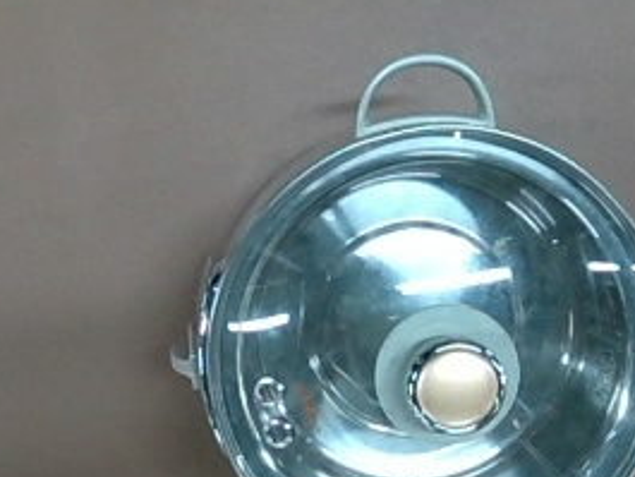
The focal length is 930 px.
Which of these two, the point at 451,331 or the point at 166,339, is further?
the point at 166,339

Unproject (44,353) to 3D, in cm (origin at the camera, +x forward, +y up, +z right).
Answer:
(59.9, -7.5, -17.8)

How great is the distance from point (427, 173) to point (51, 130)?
0.784ft

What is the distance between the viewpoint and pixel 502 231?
0.565 m

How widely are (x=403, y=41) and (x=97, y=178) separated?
21.1cm

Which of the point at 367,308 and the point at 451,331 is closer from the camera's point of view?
the point at 451,331

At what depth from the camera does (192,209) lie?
1.955 ft

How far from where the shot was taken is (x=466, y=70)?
1.575 feet

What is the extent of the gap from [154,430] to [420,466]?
181 millimetres

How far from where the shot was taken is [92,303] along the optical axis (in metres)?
0.598

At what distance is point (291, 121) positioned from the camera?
59.4cm

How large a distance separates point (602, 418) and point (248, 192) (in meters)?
0.256

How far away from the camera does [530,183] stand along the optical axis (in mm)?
484

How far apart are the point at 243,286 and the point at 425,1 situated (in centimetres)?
22.6

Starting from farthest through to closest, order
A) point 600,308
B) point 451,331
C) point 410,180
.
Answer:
point 410,180, point 600,308, point 451,331

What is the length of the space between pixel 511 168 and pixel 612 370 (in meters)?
0.126

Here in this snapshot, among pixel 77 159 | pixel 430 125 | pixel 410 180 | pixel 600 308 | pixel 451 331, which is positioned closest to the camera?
pixel 451 331

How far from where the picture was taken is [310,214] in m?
0.517

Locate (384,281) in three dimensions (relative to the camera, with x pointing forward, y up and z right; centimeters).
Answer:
(57.7, -2.7, 4.2)

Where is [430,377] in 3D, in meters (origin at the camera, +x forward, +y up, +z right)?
(0.424, -0.064, 0.052)

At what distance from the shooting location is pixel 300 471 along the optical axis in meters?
0.493

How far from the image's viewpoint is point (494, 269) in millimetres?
577

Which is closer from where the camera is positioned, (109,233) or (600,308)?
(600,308)
